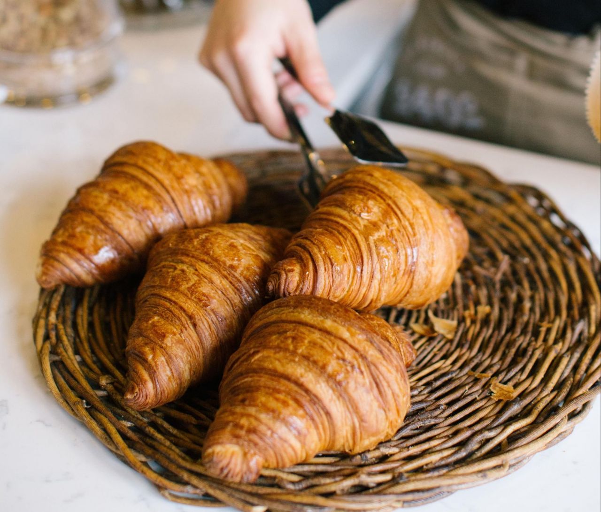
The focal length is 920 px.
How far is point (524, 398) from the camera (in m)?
0.547
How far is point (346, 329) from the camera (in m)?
0.507
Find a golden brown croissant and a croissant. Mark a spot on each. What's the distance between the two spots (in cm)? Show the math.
Golden brown croissant: at (307, 387), depth ≈ 49.1 cm
Croissant: at (135, 212), depth ≈ 60.0 cm
Offset in the image plane ≈ 14.8 cm
Depth offset = 60.0 - 49.1 = 10.9 cm
Distance = √(offset in the image plane² + depth offset²) = √(14.8² + 10.9²) = 18.4 cm
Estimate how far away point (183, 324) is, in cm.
53.6
